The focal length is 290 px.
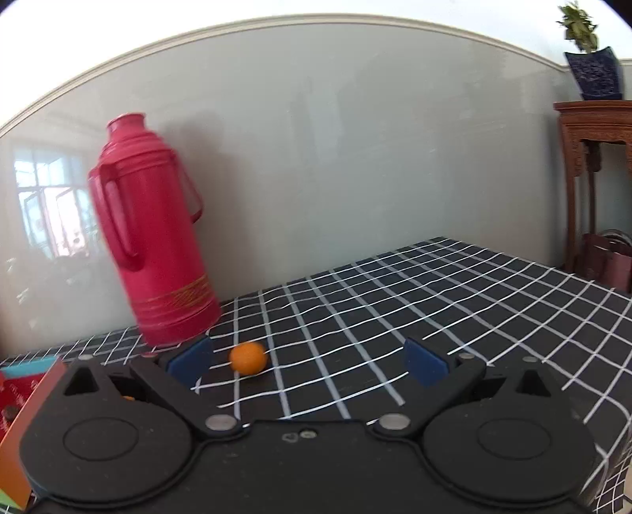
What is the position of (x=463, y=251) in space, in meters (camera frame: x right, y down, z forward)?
(0.285, -0.031, 0.491)

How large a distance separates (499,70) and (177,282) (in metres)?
0.97

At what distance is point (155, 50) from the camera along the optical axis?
0.40 metres

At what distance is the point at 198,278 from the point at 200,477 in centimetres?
41.2

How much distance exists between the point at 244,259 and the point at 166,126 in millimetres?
296

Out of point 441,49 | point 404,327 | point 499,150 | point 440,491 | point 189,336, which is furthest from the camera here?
point 499,150

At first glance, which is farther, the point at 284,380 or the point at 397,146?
the point at 397,146

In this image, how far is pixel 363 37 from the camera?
486 mm

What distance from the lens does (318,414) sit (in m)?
0.22

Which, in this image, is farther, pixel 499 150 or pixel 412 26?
pixel 499 150

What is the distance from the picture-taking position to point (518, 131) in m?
0.63

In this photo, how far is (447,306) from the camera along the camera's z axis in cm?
33.4

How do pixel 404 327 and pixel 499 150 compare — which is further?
pixel 499 150

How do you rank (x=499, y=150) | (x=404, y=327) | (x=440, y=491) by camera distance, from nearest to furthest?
(x=440, y=491) < (x=404, y=327) < (x=499, y=150)

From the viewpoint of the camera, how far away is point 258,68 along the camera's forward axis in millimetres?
463

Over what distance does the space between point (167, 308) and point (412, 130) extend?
0.58 metres

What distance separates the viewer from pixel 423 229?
0.61 metres

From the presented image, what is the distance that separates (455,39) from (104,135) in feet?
2.83

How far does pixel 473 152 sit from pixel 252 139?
0.52 meters

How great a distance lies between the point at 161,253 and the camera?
37.2cm

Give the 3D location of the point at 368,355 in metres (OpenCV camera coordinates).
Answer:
(0.061, 0.089, 0.288)

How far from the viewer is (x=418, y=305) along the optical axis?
0.36m

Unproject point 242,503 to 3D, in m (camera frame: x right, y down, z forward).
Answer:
(-0.011, 0.037, 0.035)
